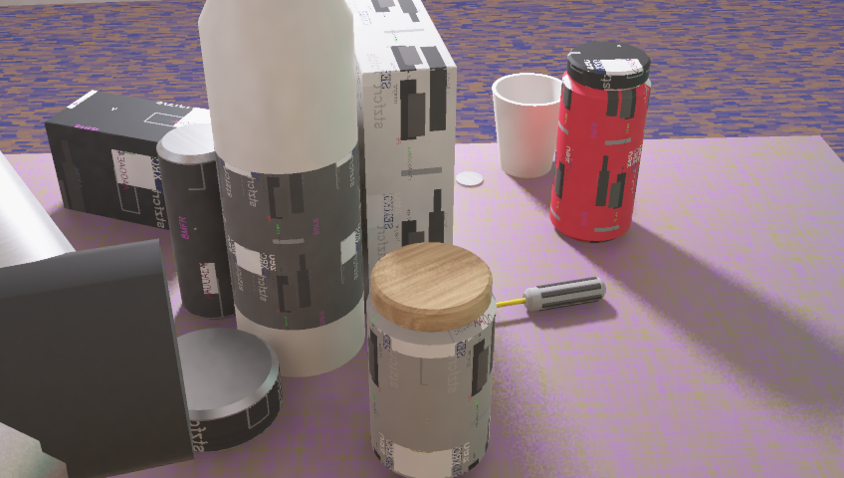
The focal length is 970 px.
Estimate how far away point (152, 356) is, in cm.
36.3
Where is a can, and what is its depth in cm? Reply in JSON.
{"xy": [229, 386], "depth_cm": 58.8}
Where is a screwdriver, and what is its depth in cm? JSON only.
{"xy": [560, 294], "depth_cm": 70.0}
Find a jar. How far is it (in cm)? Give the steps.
Location: (599, 140)
Edge pixels: (583, 241), (612, 42)
Size in pixels = √((612 − 583)² + (241 − 42)²) = 201 px
Actual size ≈ 15.6 cm
Depth = focal length × actual size ÷ size in pixels = 970 × 15.6 ÷ 201 = 75.3 cm
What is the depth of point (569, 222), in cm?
77.4
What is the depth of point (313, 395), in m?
0.632
